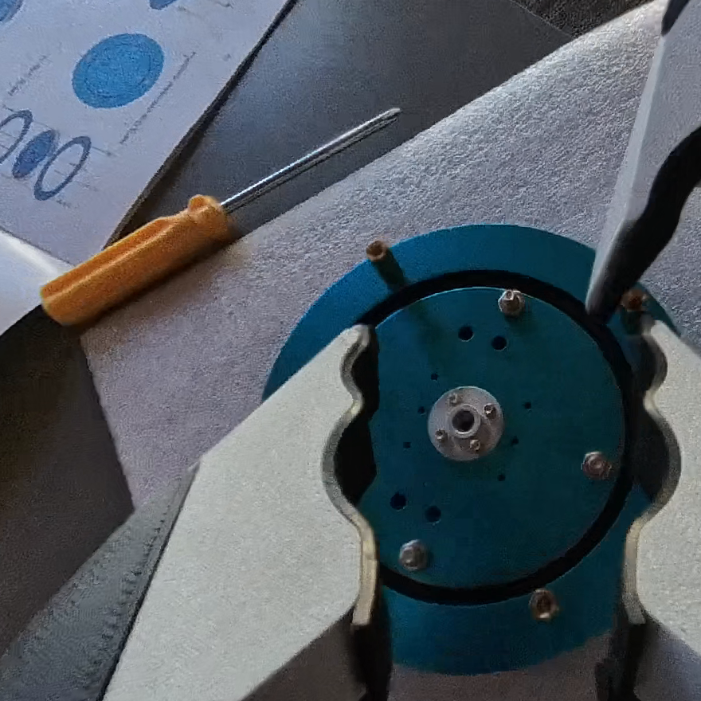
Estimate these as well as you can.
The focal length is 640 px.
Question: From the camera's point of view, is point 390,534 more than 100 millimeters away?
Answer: Yes.

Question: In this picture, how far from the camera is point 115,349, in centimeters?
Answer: 25.3 centimeters.

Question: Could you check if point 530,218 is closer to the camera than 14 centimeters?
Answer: No.

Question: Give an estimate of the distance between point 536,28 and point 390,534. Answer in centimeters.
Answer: 19.8 centimeters.

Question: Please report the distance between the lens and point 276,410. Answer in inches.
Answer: 4.3 inches.

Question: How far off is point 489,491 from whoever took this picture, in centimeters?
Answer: 15.7 centimeters.

